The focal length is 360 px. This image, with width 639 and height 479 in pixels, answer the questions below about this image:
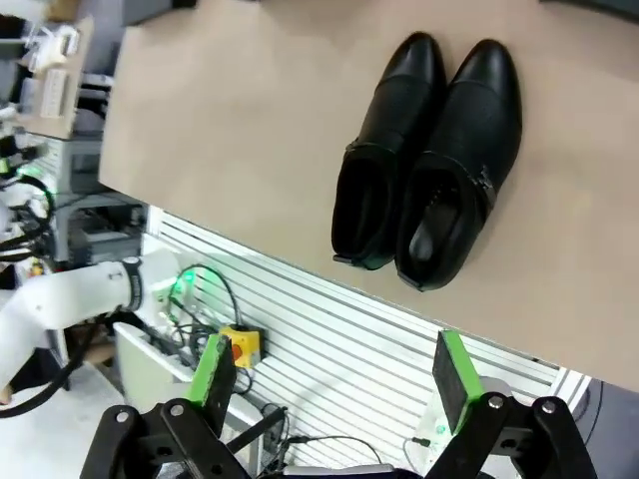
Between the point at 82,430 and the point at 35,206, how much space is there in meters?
1.800

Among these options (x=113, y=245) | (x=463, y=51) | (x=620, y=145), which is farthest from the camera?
(x=113, y=245)

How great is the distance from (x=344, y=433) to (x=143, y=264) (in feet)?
1.928

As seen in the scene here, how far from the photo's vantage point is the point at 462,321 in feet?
1.283

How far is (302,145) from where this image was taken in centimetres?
48.0

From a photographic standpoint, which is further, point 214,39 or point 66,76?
point 66,76

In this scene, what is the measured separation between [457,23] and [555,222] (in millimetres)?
254

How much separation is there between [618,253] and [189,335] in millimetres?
864

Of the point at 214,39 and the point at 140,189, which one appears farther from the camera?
the point at 140,189

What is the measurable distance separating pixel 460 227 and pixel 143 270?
0.722 m

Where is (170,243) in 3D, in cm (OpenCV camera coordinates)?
(-38.5, -0.7, 87.3)

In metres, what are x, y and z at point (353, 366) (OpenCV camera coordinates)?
(0.061, 0.218, 0.631)

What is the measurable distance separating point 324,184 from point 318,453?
579 millimetres

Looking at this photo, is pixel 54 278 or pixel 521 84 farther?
pixel 54 278

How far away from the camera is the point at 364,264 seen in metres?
0.358

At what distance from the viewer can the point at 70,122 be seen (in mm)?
1279

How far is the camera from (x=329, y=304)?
0.646m

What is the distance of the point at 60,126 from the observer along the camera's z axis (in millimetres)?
1335

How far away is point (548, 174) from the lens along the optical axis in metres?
0.324

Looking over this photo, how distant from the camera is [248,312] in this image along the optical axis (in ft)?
2.477

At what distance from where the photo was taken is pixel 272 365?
737 mm

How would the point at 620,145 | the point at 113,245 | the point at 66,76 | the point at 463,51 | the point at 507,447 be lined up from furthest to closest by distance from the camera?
the point at 113,245, the point at 66,76, the point at 463,51, the point at 620,145, the point at 507,447

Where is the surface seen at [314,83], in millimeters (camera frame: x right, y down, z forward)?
(-9, -223, 460)
